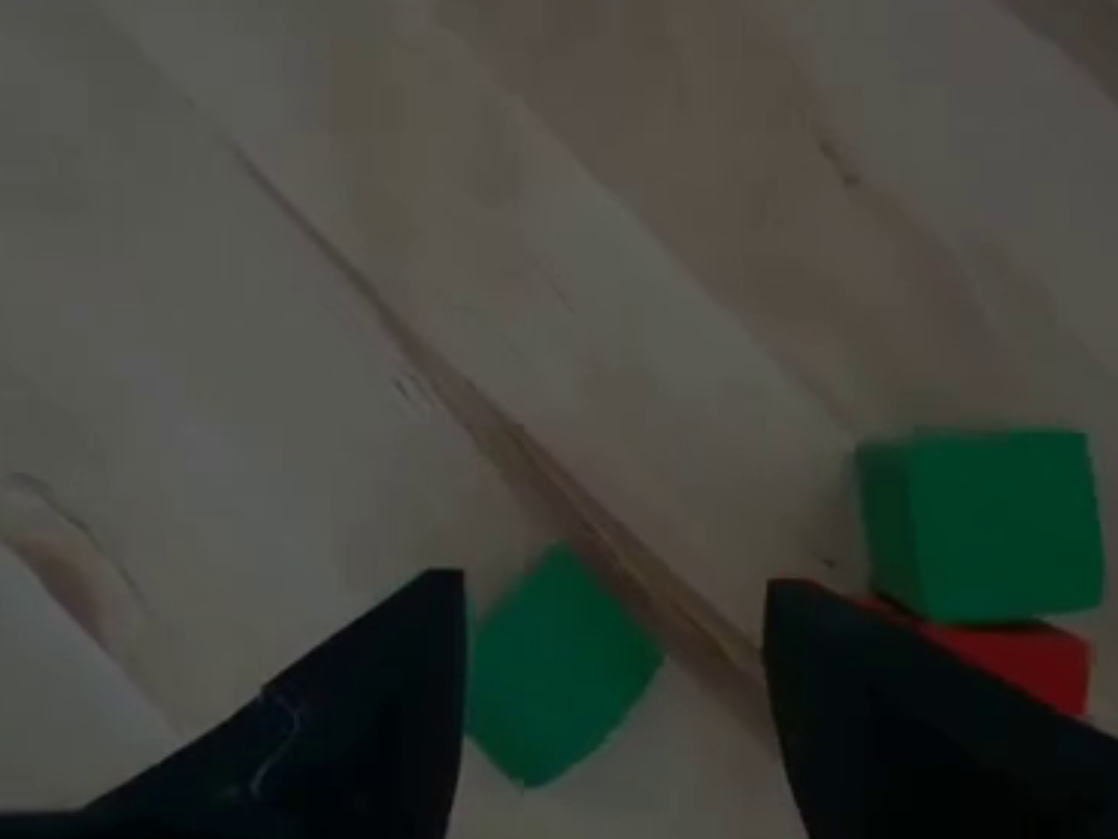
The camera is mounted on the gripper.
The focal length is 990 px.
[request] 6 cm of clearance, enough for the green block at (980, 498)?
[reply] yep
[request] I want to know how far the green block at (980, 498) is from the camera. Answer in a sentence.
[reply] That's 16.2 cm.
